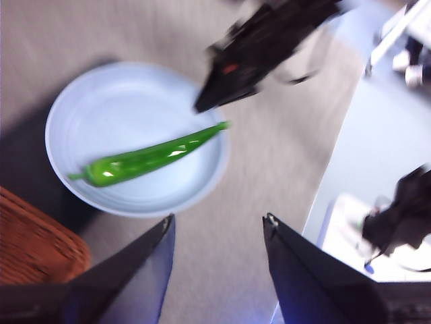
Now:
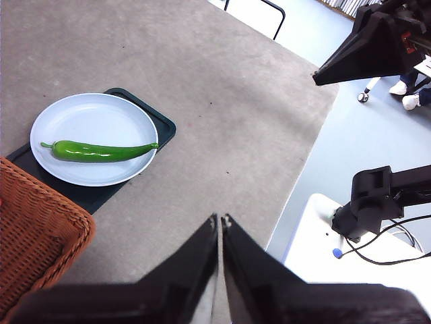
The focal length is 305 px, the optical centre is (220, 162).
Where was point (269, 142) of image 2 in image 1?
[289, 134]
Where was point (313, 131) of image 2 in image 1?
[337, 119]
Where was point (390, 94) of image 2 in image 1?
[393, 70]
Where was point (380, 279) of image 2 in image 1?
hidden
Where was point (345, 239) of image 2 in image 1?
[378, 250]
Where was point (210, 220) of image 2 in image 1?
on the gripper
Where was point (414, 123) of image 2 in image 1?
[417, 103]
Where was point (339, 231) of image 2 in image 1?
[371, 240]
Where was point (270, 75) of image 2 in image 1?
hidden
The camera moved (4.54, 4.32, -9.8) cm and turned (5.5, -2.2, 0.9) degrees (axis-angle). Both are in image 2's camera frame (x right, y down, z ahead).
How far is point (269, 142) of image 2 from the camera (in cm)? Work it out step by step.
In image 1: (289, 134)
Lens distortion: small
With the camera's turn undone = (289, 134) rotated by (-5.5, 2.2, -0.9) degrees = (301, 162)
Parallax in x = 301 − 269 = 32 px
Pixels from centre = 301 − 220 = 81 px
Depth = (focal length × move right − pixels from centre × move ahead) ÷ parallax = (305 × 4.54 − 81 × (-9.8)) ÷ 32 = (1384.7 − (-793.8)) ÷ 32 = 2178.5 ÷ 32 = 68.1 cm
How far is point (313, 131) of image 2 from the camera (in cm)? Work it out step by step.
In image 1: (337, 119)
Lens distortion: small
With the camera's turn undone = (337, 119) rotated by (-5.5, 2.2, -0.9) degrees = (349, 146)
Parallax in x = 349 − 313 = 36 px
Pixels from centre = 349 − 220 = 129 px
Depth = (focal length × move right − pixels from centre × move ahead) ÷ parallax = (305 × 4.54 − 129 × (-9.8)) ÷ 36 = (1384.7 − (-1264.2)) ÷ 36 = 2648.9 ÷ 36 = 73.6 cm
